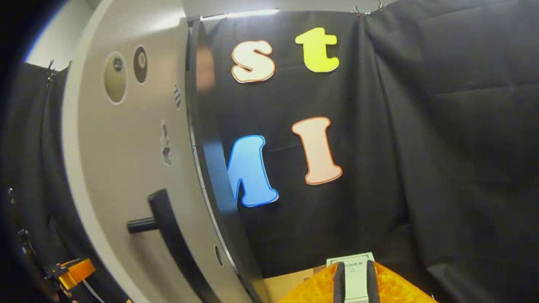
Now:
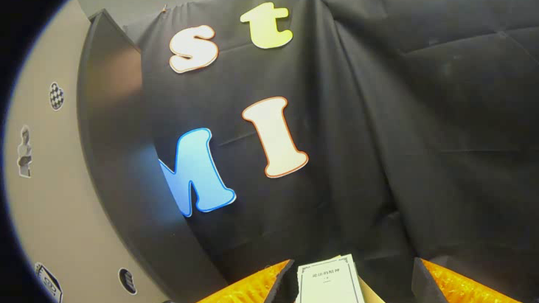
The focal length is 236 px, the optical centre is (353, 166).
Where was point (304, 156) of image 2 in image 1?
[339, 170]
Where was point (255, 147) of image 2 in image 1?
[299, 157]
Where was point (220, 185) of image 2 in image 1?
[267, 185]
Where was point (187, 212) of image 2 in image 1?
[235, 205]
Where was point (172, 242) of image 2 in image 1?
[231, 229]
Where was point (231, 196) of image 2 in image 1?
[274, 196]
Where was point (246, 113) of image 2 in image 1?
[295, 128]
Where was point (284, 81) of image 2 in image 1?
[329, 103]
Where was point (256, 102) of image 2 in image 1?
[304, 119]
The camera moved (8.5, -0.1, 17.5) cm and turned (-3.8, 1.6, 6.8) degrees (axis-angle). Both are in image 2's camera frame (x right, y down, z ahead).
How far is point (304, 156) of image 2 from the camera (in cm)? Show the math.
Match in image 1: (339, 170)
Lens distortion: small
With the camera's turn undone = (339, 170) rotated by (3.8, -1.6, -6.8) degrees = (332, 156)
Shift in x = 332 − 304 = 28 px
Pixels from centre = 332 − 353 = -21 px
Depth = (focal length × move right − pixels from centre × move ahead) ÷ shift = (236 × 8.5 − (-21) × 17.5) ÷ 28 = (2006 − (-367.5)) ÷ 28 = 2373.5 ÷ 28 = 84.8 cm
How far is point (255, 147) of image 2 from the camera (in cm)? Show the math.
Match in image 1: (299, 157)
Lens distortion: too large to triangulate
Depth by eye ≈ 77.8 cm
